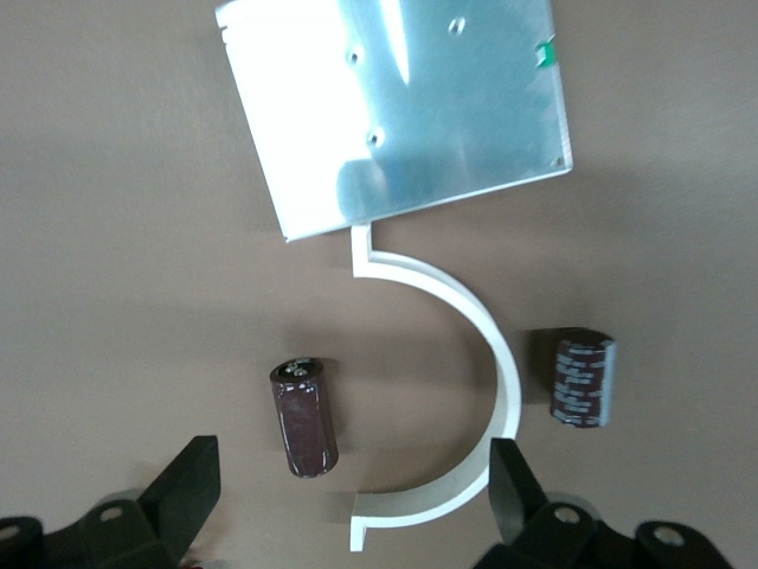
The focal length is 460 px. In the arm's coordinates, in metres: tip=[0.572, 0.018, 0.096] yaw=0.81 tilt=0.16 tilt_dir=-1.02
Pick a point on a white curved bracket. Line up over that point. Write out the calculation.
White curved bracket: pixel (503, 362)
Where the gripper would land: (372, 353)
Gap right in the picture ≈ 0.069 m
Gap up in the picture ≈ 0.005 m
Picture right, in the arm's axes = (cos(yaw), sin(yaw)) = (cos(0.81), sin(0.81)) = (0.689, 0.724)
Picture up, in the arm's axes = (-sin(yaw), cos(yaw)) = (-0.724, 0.689)
Move = gap right × picture right + gap up × picture up = 0.069 × (0.689, 0.724) + 0.005 × (-0.724, 0.689) = (0.044, 0.053) m
New position = tip + move = (0.572, 0.018) + (0.044, 0.053) = (0.616, 0.071) m
Length of the move = √(0.044² + 0.053²) = 0.069 m
Lined up to begin with (within 0.02 m)? 0.069 ≥ 0.02, so no
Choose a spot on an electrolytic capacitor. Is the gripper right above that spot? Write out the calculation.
Electrolytic capacitor: pixel (304, 417)
Where the gripper would land: (372, 353)
Gap right in the picture ≈ -0.037 m
Gap up in the picture ≈ -0.028 m
Picture right, in the arm's axes = (cos(yaw), sin(yaw)) = (cos(0.81), sin(0.81)) = (0.689, 0.724)
Picture up, in the arm's axes = (-sin(yaw), cos(yaw)) = (-0.724, 0.689)
Move = gap right × picture right + gap up × picture up = -0.037 × (0.689, 0.724) + (-0.028) × (-0.724, 0.689) = (-0.005, -0.046) m
New position = tip + move = (0.572, 0.018) + (-0.005, -0.046) = (0.567, -0.028) m
Length of the move = √((-0.005)² + (-0.046)²) = 0.046 m
Lined up (within 0.02 m)? 0.046 ≥ 0.02, so no
